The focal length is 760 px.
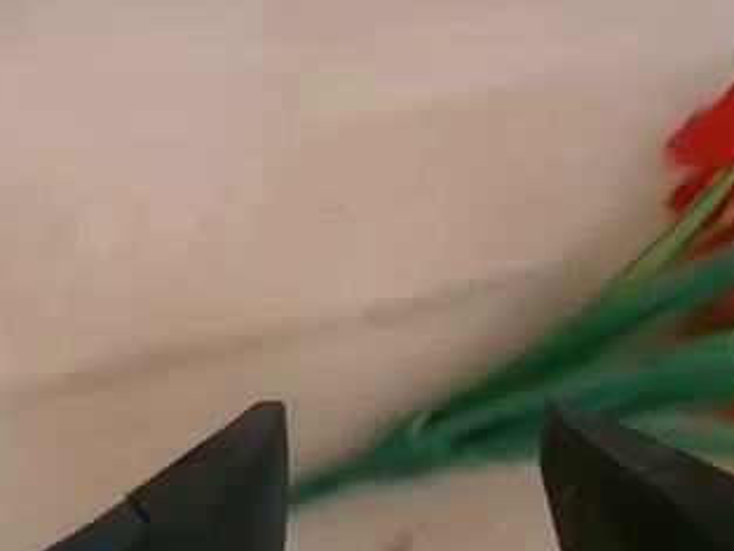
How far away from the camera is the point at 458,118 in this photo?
0.203 metres

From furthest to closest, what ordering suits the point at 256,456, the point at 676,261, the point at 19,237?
the point at 676,261, the point at 19,237, the point at 256,456

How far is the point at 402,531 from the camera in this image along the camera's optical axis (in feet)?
0.617

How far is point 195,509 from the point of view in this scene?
71 millimetres

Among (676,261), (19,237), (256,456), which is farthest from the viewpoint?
(676,261)

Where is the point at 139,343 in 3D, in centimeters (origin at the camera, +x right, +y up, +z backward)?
(-5.3, -1.6, -17.6)

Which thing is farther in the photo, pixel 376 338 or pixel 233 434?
pixel 376 338

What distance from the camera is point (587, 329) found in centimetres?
18.5

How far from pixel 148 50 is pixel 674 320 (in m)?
0.145

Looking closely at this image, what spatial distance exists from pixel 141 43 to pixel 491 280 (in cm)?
10.5

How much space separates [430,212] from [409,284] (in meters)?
0.020

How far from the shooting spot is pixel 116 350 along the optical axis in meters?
0.174

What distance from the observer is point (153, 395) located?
17.6 centimetres

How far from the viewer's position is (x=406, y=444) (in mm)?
182

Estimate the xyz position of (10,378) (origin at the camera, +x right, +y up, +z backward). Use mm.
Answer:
(-81, -23, -168)

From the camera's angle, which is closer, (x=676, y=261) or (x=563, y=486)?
(x=563, y=486)

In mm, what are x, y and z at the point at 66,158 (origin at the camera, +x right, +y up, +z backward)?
(-70, 27, -176)

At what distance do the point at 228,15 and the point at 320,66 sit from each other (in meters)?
0.026

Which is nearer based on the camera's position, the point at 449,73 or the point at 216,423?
the point at 216,423

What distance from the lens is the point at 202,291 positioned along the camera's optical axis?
0.181m

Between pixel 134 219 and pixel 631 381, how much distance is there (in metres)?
0.126

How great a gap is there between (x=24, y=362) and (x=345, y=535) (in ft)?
0.283

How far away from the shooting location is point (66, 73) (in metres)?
0.178
